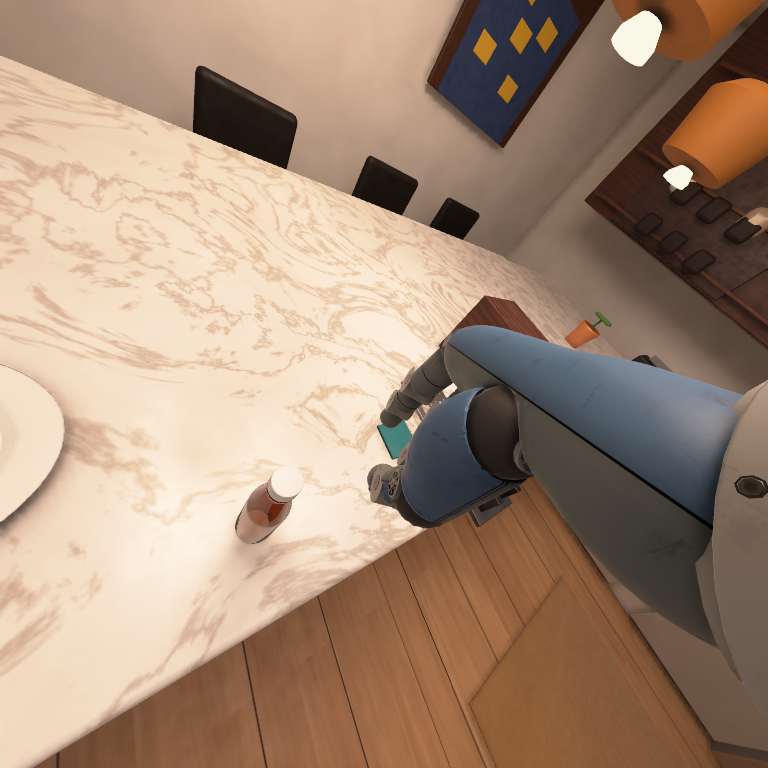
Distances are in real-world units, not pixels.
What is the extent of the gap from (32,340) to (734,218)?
10.020 ft

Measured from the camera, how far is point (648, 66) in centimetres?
216.5

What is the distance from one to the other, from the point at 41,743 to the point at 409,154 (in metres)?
2.576

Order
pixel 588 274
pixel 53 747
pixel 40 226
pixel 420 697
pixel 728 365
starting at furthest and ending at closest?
1. pixel 588 274
2. pixel 728 365
3. pixel 420 697
4. pixel 40 226
5. pixel 53 747

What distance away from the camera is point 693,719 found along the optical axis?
1714mm

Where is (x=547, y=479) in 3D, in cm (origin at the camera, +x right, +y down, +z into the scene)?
(4.9, 2.9, 8.7)

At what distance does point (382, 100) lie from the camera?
164.2cm

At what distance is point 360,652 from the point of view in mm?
1115

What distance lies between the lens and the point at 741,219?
1665mm

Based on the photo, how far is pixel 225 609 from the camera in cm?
34.6

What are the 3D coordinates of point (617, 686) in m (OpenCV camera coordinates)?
(1.281, 1.660, 1.574)

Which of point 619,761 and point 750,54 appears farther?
point 750,54

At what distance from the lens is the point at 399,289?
1.071 m

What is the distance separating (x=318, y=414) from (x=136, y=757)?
107.4 centimetres

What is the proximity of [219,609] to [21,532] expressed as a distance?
8.74 inches

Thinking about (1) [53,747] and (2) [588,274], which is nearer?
(1) [53,747]

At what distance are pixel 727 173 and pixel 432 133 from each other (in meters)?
1.544

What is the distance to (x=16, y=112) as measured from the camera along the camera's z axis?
643mm

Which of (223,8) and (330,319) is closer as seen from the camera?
(330,319)

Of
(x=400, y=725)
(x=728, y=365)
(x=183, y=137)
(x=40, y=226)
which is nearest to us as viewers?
(x=40, y=226)

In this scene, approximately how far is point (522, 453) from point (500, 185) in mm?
3124

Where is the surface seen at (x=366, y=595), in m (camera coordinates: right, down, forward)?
(-0.076, 0.914, 1.239)

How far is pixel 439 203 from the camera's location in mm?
2386
